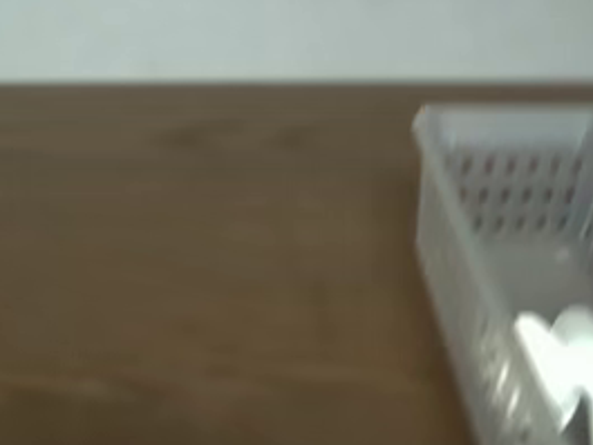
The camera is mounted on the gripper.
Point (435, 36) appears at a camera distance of 61.6 centimetres.
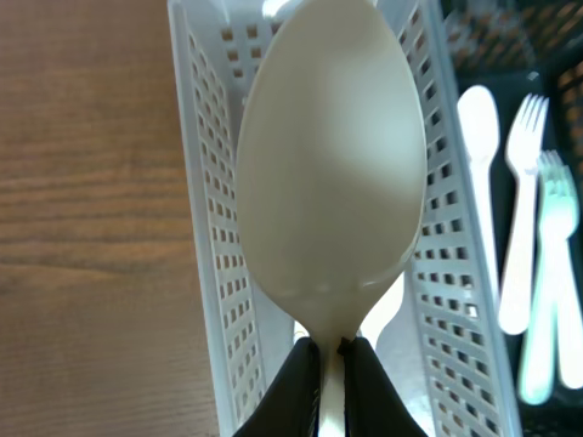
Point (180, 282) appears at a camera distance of 25.8 centimetres.
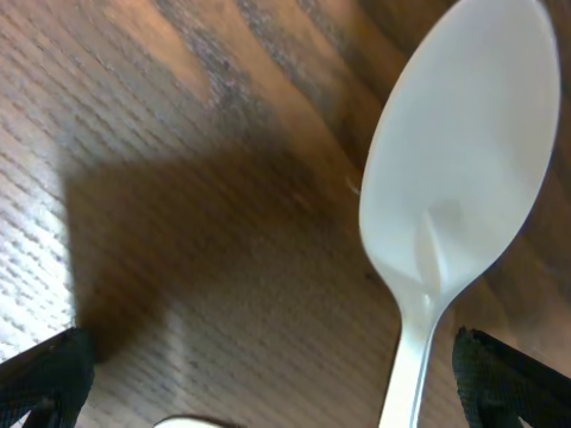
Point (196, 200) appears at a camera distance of 8.7 centimetres.
